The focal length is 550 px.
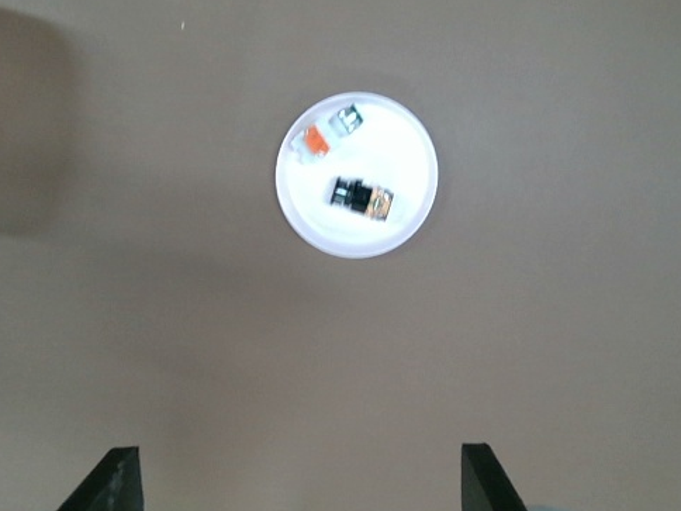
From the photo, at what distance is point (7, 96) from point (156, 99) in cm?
17.5

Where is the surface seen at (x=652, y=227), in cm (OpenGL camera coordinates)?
(36.7, 3.3, -64.0)

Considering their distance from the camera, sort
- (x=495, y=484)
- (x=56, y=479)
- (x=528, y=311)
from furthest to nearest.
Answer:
(x=56, y=479) > (x=528, y=311) > (x=495, y=484)

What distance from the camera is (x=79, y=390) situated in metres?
0.689

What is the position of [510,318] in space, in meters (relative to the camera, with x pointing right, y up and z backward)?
(0.206, -0.077, -0.663)

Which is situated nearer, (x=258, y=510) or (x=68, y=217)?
(x=68, y=217)

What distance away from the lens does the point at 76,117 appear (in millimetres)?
629

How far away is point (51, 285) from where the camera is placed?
66.5cm

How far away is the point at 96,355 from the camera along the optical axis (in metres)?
0.680

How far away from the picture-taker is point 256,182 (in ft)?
2.096

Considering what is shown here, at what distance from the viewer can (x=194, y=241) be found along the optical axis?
0.652 meters

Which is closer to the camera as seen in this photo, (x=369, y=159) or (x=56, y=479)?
(x=369, y=159)

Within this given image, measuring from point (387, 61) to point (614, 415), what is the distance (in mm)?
517

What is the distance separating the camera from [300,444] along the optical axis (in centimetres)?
69.7

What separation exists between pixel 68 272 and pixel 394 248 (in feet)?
1.309

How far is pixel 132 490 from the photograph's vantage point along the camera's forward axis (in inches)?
5.69

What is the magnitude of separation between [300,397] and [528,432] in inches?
11.52

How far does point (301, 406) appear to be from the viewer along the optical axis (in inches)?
27.09

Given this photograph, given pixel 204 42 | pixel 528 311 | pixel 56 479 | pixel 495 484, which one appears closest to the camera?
pixel 495 484

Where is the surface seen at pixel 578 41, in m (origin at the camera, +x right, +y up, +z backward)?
(0.266, 0.238, -0.605)

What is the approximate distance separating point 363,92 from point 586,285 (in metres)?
0.350

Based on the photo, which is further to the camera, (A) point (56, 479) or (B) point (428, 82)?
(A) point (56, 479)

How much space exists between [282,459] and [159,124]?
0.443 meters
